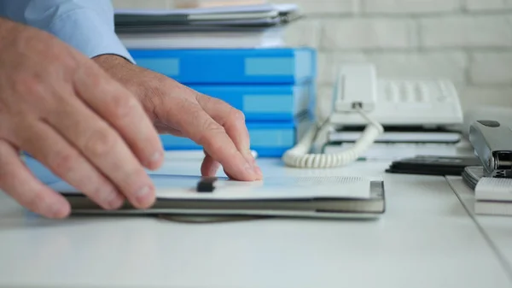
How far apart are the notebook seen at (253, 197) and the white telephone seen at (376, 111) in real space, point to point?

approx. 41.8 centimetres

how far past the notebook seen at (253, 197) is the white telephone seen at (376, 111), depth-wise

approx. 38.6 centimetres

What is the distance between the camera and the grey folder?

approx. 81.8 centimetres

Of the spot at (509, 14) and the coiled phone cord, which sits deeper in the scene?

the spot at (509, 14)

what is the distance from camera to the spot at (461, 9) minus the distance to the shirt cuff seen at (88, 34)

approx. 31.6 centimetres

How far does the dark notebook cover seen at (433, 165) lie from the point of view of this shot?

approx. 104.2 centimetres

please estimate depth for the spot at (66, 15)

approx. 108.5 centimetres

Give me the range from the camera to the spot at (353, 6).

approx. 141.2 centimetres

